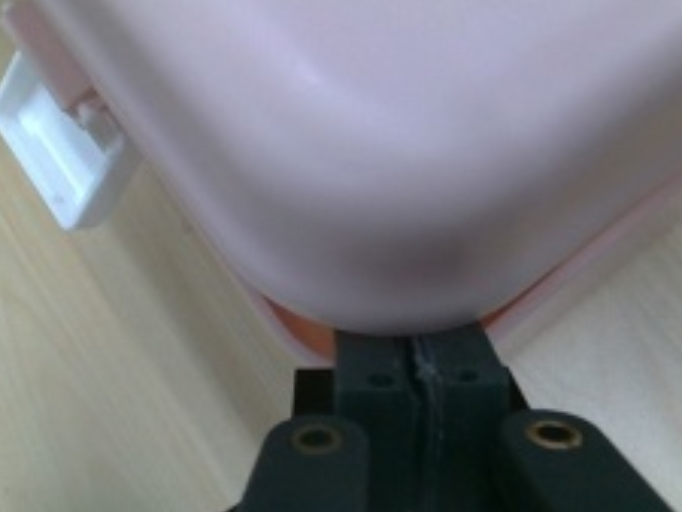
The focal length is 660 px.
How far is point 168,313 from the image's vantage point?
25.9 cm

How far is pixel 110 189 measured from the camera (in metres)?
0.160

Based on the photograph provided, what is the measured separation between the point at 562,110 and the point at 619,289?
18.0 centimetres

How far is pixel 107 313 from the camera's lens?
0.263m

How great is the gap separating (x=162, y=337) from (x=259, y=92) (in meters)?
0.196

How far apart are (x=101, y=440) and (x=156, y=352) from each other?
0.039 metres

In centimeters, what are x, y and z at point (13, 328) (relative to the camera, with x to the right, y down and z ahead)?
(-13.4, 3.0, 26.7)

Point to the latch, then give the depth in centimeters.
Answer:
[56,137], 16.4 centimeters

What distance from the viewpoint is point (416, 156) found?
72 mm

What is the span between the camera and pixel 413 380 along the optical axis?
0.277 ft

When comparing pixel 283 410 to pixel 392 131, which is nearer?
pixel 392 131

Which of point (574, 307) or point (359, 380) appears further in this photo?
point (574, 307)

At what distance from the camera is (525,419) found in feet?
0.244

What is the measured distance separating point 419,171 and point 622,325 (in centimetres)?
18.7

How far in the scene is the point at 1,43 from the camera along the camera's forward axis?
0.314 meters

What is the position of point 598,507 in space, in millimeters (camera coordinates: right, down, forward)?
(24, 23, 59)

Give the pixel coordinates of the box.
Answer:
(422, 98)

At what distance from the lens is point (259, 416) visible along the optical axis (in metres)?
0.241
